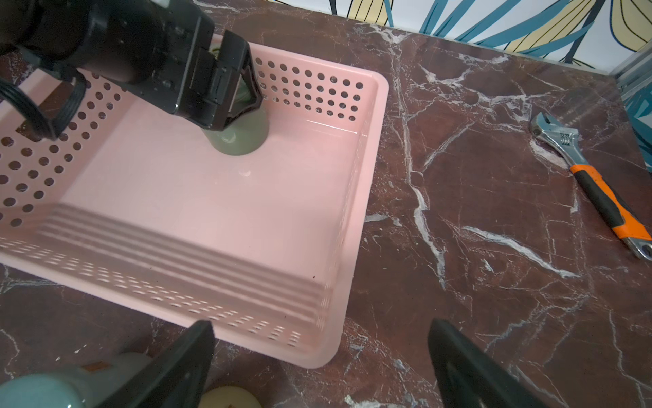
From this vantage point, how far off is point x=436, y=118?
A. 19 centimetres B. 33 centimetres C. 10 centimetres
B. 33 centimetres
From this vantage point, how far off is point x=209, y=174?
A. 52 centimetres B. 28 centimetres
B. 28 centimetres
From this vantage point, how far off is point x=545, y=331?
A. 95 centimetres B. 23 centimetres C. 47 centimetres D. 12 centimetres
B. 23 centimetres
